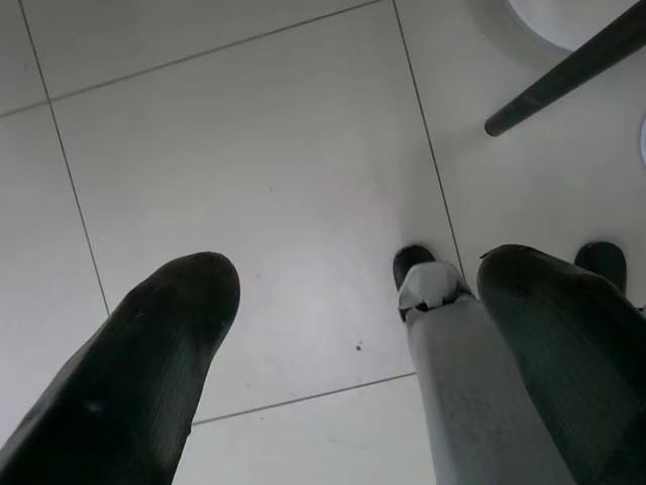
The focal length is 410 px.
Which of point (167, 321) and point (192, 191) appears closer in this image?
point (167, 321)

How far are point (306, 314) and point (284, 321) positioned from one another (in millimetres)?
39

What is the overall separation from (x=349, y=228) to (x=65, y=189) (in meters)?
0.488

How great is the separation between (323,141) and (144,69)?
321 mm

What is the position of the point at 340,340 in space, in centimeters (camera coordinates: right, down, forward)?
(2.1, 15.7, 66.6)

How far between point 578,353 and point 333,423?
683 millimetres

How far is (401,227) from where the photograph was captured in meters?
0.640

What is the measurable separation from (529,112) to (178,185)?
52.6 cm

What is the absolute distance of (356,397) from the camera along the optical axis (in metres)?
0.684

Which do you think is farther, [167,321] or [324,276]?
[324,276]

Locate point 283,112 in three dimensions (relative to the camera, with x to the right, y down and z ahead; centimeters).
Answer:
(-7.0, -20.5, 64.9)

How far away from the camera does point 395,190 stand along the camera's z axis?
63.7 centimetres

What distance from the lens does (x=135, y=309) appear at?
7.0 centimetres

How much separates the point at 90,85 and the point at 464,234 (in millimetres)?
666

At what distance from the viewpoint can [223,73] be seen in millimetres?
656

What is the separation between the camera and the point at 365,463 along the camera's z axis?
2.242ft

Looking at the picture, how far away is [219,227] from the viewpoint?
66.8 centimetres

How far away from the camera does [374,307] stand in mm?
655

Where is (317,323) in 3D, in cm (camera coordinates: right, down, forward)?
(-1.6, 13.2, 67.0)

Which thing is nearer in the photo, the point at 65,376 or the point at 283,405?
the point at 65,376

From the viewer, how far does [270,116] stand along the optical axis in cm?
65.1
